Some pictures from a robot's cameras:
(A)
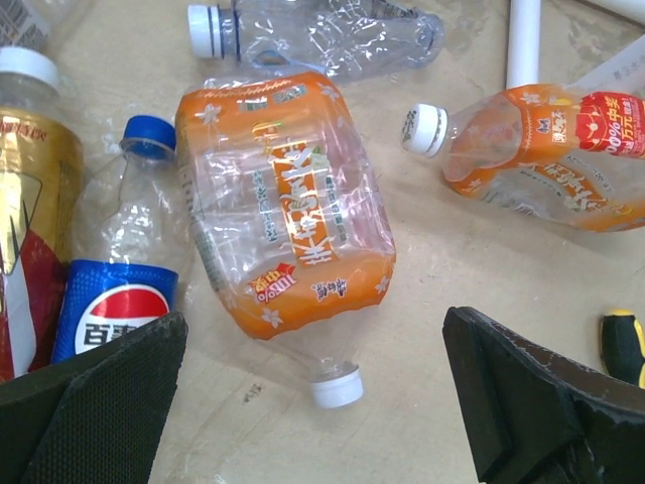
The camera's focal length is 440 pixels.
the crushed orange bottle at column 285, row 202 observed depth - 246 mm
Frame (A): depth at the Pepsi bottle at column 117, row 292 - 226 mm
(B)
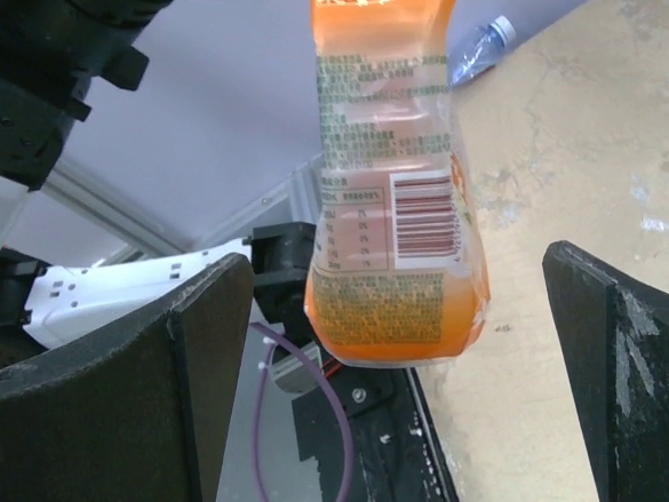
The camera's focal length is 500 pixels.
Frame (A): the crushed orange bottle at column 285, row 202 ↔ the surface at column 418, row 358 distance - 152 mm
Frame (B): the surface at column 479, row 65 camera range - 599 mm
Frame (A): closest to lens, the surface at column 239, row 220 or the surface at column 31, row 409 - the surface at column 31, row 409
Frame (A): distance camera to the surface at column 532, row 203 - 328 mm
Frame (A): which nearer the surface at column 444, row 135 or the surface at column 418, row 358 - the surface at column 444, row 135
